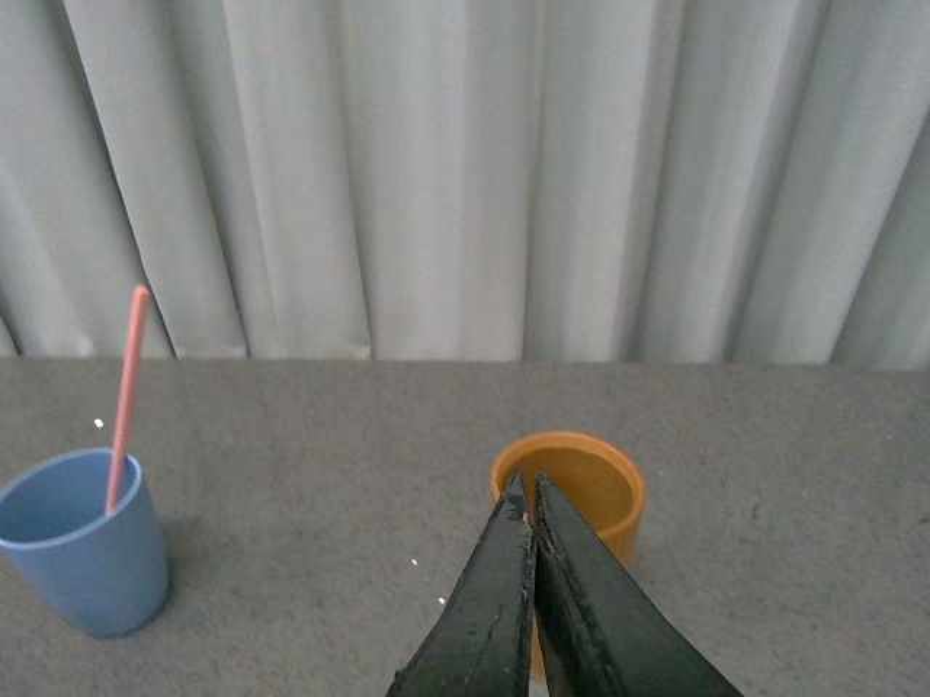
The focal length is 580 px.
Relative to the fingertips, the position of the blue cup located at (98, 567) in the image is lower.
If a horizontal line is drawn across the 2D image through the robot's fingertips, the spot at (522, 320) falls above it.
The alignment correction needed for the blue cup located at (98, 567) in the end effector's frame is 22 cm to the left and 20 cm down.
